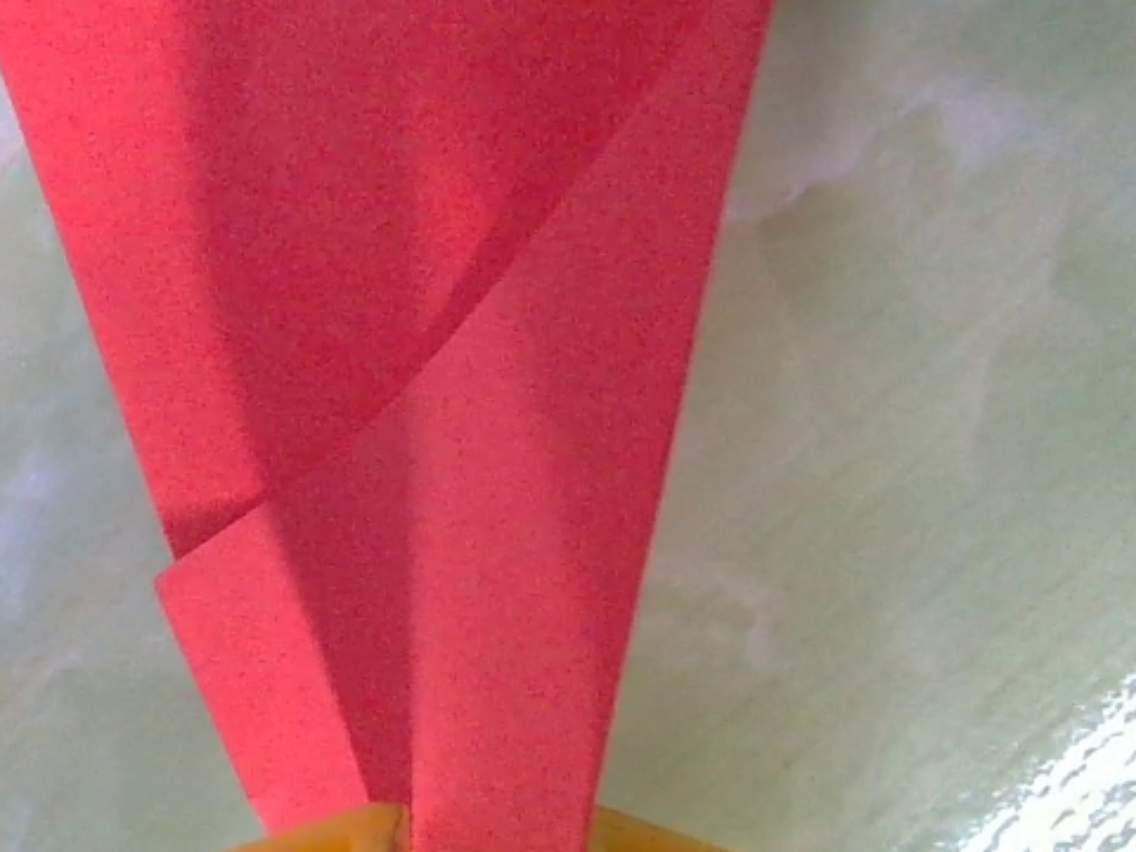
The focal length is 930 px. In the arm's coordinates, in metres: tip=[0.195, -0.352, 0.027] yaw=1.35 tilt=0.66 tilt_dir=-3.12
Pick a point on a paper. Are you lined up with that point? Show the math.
Paper: at (384, 192)
Spot straight below the gripper: (499, 771)
Error right in the image ≈ -0.014 m
Error up in the image ≈ 0.070 m
Image right, in the arm's axes = (cos(yaw), sin(yaw)) = (cos(1.35), sin(1.35)) = (0.219, 0.976)
Image up, in the arm's axes = (-sin(yaw), cos(yaw)) = (-0.976, 0.219)
Move = error right × image right + error up × image up = -0.014 × (0.219, 0.976) + 0.070 × (-0.976, 0.219) = (-0.071, 0.002) m
New position = tip + move = (0.195, -0.352) + (-0.071, 0.002) = (0.124, -0.350) m
Length of the move = √((-0.071)² + 0.002²) = 0.071 m
Lined up (within 0.02 m)? 0.071 ≥ 0.02, so no
